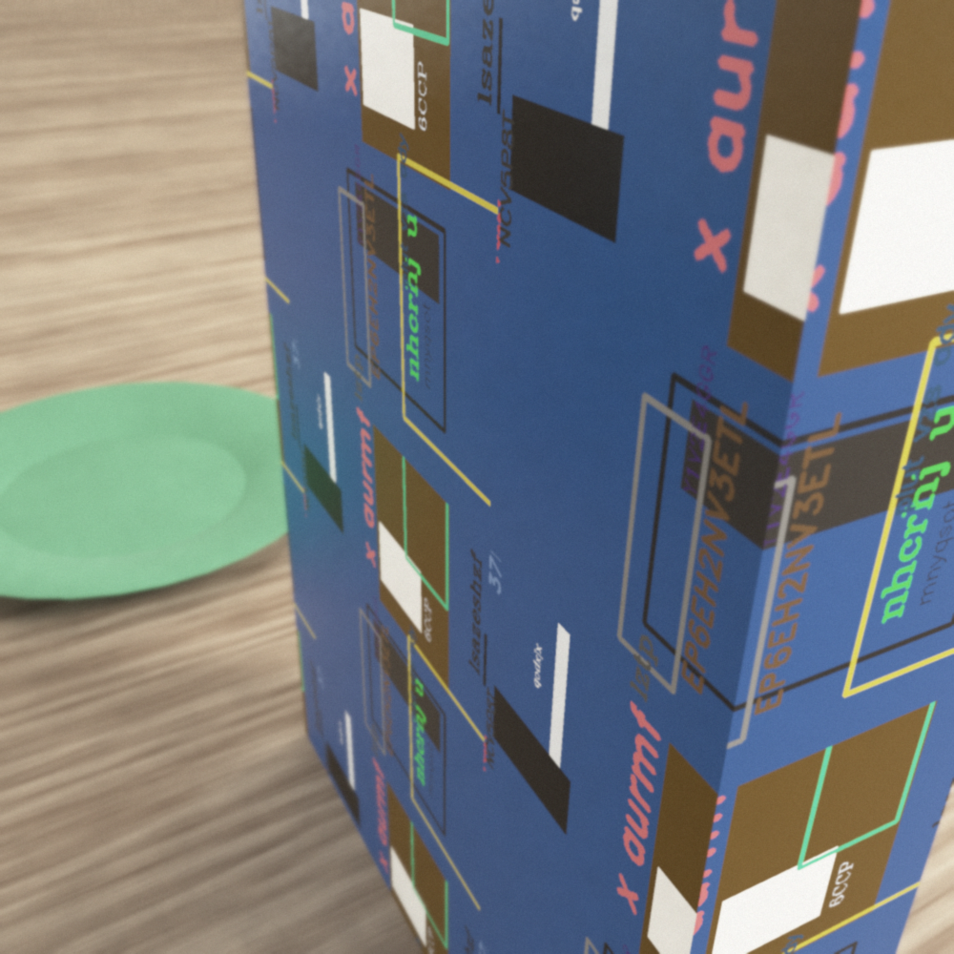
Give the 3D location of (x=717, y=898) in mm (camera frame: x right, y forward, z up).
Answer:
(35, 155, -62)

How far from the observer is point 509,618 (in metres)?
0.19

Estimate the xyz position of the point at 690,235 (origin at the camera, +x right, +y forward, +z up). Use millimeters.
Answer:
(24, 122, 28)

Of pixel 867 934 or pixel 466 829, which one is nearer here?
pixel 867 934

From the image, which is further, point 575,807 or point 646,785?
point 575,807

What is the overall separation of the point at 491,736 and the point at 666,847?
0.194ft

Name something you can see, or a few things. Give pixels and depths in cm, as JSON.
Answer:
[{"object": "plate", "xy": [135, 487], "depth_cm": 50.1}]

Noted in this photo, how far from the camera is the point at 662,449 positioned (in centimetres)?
13.6

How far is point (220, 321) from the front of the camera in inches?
27.14

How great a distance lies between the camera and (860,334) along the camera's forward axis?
113 mm

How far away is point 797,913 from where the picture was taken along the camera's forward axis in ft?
0.56

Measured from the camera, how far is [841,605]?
135 mm

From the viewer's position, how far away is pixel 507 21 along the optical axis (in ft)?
0.48

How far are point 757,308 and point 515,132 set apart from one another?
54mm

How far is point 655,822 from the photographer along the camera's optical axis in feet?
0.52

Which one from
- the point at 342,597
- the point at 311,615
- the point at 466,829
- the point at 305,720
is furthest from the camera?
the point at 305,720

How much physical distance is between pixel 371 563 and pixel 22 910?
15.5 centimetres

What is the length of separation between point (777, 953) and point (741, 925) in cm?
1.6
